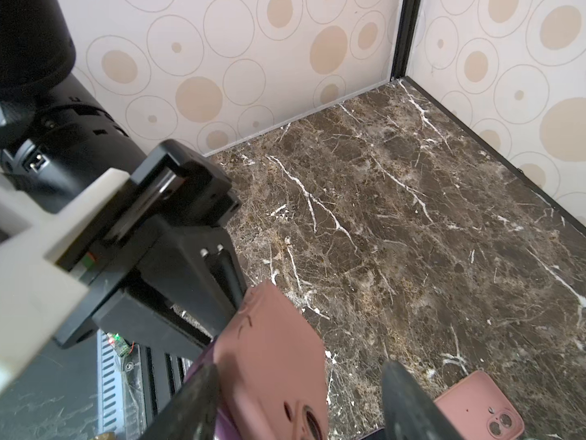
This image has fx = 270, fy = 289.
Query: how much left or right till im lined up with the pink phone case at pixel <269, 371>
[centimeters]
Result: 1.2 cm to the left
